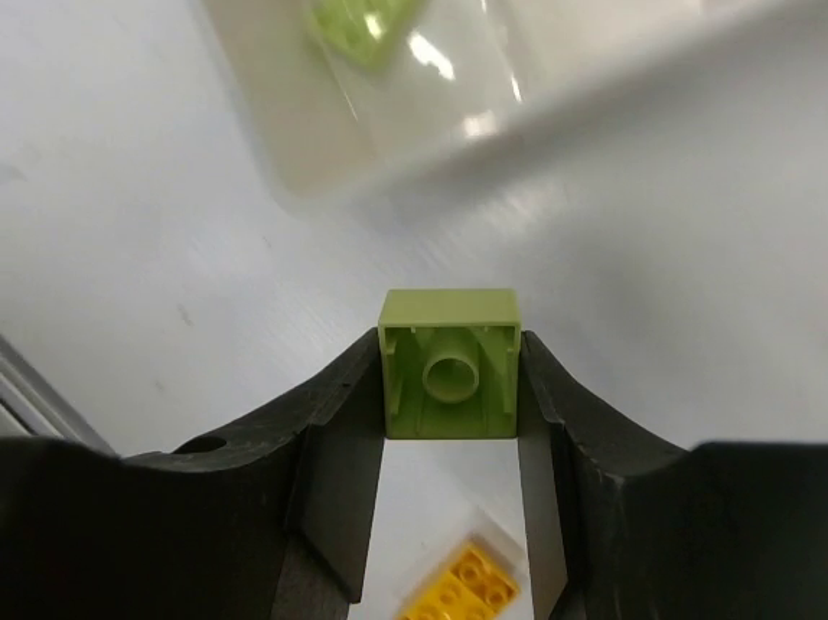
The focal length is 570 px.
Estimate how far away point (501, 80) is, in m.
0.25
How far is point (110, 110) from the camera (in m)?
0.28
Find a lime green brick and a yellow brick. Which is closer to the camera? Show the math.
Lime green brick: pixel (450, 342), depth: about 13.0 cm
Yellow brick: pixel (472, 590), depth: about 25.7 cm
Compare the depths: 13.0 < 25.7
Closer: lime green brick
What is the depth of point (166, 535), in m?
0.05
